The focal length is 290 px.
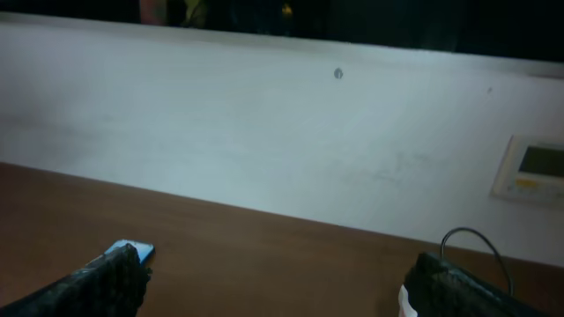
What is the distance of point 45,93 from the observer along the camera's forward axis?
704 mm

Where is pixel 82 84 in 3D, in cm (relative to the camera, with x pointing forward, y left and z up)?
(67.7, 47.0, 17.5)

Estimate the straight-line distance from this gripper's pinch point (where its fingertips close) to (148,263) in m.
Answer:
0.468

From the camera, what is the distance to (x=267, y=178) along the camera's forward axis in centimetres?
66.1

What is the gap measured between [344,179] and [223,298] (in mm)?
343

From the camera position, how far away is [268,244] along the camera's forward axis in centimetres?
56.9

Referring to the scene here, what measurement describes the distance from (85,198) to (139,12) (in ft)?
1.423

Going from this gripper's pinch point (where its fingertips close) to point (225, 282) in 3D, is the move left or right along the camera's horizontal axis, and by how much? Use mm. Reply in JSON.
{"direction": "left", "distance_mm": 87}

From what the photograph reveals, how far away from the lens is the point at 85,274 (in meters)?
0.071

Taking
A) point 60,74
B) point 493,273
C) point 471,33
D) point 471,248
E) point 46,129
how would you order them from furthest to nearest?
1. point 46,129
2. point 60,74
3. point 471,248
4. point 493,273
5. point 471,33

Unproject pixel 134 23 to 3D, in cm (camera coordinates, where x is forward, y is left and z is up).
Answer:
(61.0, 31.2, 28.9)

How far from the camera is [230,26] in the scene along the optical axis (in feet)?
1.899

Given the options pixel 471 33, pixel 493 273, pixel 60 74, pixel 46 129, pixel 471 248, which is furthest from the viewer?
pixel 46 129

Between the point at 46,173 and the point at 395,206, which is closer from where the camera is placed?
the point at 395,206

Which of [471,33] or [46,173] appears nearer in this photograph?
[471,33]

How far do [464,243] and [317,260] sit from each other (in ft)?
1.135

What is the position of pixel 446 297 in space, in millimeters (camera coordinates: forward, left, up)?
(76, -45, -37)

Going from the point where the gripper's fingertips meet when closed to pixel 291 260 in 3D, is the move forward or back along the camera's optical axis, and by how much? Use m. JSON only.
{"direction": "forward", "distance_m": 0.434}

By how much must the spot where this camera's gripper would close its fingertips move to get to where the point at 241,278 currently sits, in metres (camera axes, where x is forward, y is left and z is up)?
(0.377, 0.063, -0.166)

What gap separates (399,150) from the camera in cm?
58.7

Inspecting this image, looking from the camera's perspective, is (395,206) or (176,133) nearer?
(395,206)

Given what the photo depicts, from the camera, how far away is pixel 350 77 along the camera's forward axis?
1.845 ft

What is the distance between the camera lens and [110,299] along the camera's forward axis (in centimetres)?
7.8

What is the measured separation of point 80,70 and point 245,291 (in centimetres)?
62.7

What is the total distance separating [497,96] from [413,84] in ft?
0.494

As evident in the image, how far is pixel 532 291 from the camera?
518 millimetres

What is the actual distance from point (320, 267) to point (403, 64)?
40.8 cm
